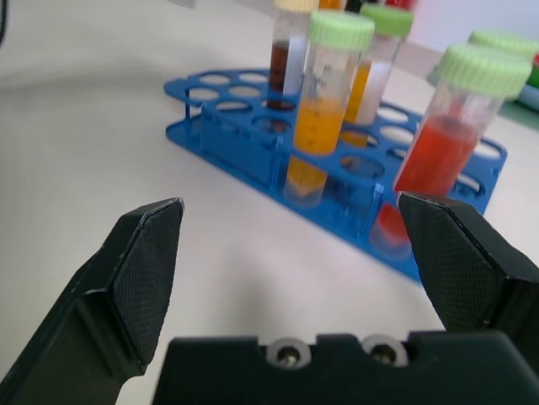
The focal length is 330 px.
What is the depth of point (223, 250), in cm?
19.5
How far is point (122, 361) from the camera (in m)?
0.067
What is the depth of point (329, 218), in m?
0.223
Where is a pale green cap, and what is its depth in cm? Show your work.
Pixel: (347, 31)
Edges: (309, 25), (372, 34)
Apparent size = √((372 - 309)² + (34 - 25)²) = 64 px
Actual size ≈ 3.1 cm
Depth = focal length × actual size / apparent size = 330 × 3.1 / 64 = 16.0 cm
